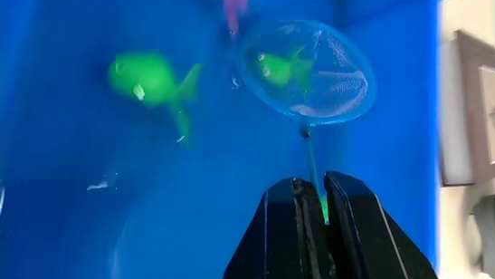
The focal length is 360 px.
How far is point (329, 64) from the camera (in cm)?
18.7
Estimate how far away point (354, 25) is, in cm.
25.0
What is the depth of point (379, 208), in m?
0.072
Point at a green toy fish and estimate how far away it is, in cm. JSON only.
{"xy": [141, 76], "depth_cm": 14.2}
